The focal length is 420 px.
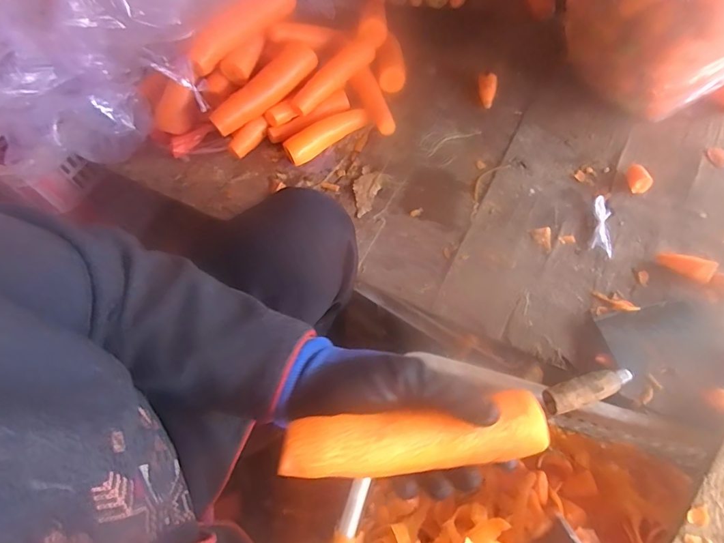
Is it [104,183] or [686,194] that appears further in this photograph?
[104,183]

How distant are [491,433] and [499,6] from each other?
0.800m

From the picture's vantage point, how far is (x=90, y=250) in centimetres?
30.4

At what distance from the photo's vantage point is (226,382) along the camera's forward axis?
30.1cm

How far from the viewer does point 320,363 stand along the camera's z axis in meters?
0.303

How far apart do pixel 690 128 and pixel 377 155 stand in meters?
0.486

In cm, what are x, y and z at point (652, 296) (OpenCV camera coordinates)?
(37.1, 3.2, 52.1)

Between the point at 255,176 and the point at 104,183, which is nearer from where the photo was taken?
the point at 255,176

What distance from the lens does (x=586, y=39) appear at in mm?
625

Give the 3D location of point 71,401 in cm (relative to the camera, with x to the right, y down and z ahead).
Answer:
(-13.7, 6.2, 20.5)

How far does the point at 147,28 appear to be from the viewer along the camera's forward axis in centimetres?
58.4

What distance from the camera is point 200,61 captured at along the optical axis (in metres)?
0.609

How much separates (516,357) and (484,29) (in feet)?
1.981

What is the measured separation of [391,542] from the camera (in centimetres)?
48.6

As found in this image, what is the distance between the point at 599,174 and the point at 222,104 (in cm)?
57.4

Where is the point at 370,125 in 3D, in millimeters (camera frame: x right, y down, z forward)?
(15, -240, 691)

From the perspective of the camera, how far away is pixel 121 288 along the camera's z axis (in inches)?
12.31

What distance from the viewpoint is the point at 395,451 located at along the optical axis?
268 mm

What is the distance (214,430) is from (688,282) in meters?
0.587

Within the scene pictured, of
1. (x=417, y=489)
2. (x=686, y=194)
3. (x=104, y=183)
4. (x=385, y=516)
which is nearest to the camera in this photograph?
(x=417, y=489)

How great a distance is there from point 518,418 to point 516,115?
546 mm

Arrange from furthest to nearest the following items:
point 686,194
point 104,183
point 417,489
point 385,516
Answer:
point 104,183 → point 686,194 → point 385,516 → point 417,489

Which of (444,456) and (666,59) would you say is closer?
(444,456)
